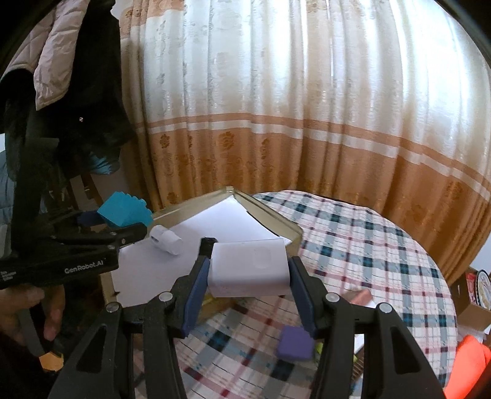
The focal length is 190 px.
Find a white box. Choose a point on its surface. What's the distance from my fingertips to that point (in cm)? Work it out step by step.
Where the fingertips would meet: at (249, 263), depth ≈ 12.9 cm
White box: at (250, 271), depth ≈ 11.0 cm
Ahead = object depth − fingertip depth = 11.0 − 12.9 = -1.9 cm
Right of the fingertips ≈ 0.1 cm
Down from the fingertips ≈ 0.0 cm
Distance = √(ahead² + right² + down²) = √((-1.9)² + 0.1² + 0.0²) = 1.9 cm
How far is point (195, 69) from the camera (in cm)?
60.0
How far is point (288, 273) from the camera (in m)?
0.106
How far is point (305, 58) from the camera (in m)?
0.436
